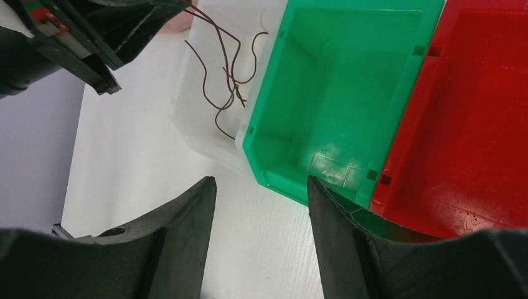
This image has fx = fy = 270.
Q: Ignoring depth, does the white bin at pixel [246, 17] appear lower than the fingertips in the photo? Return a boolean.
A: false
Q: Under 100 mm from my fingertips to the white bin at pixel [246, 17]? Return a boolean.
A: false
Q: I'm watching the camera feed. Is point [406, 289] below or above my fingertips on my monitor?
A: below
